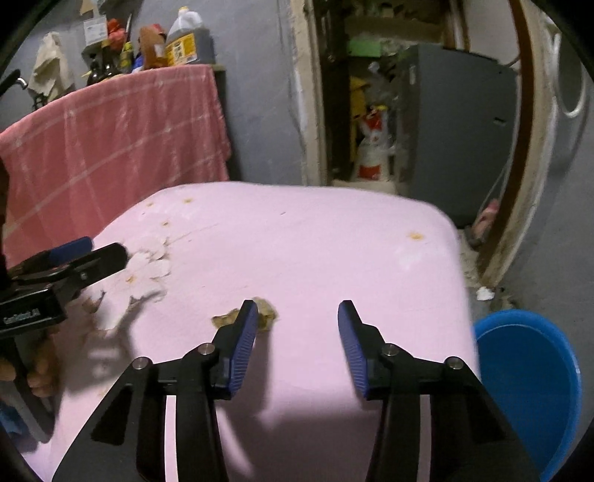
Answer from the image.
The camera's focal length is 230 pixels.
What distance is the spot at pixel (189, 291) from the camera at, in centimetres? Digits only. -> 16.1
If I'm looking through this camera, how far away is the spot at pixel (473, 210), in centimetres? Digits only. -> 84.0
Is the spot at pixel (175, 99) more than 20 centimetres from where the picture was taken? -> Yes
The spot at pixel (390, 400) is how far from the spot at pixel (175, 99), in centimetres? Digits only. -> 55.6
